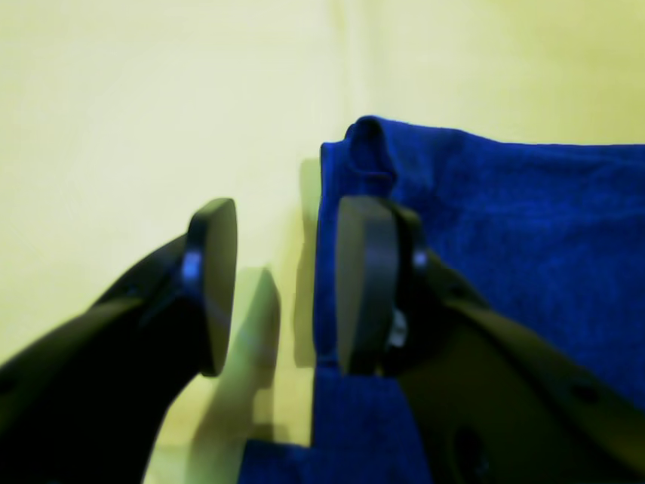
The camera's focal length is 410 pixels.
From the viewpoint of this photo, point (x=609, y=63) is 22.1 cm away.
The vector from point (x=539, y=248) to the shirt at (x=568, y=242) has a length of 1.6 cm.
Out of the shirt at (x=568, y=242) and point (x=320, y=285), the one further from the camera is the shirt at (x=568, y=242).
From the viewpoint of this photo, point (x=539, y=211) is 19.5 cm away.
The distance of point (x=278, y=256) from point (x=539, y=211) is about 12.4 cm.
When point (x=335, y=454) and point (x=539, y=248) are compared by distance to the camera, the closer is point (x=335, y=454).
From where the picture was taken, point (x=200, y=20) is about 17.3 cm away.
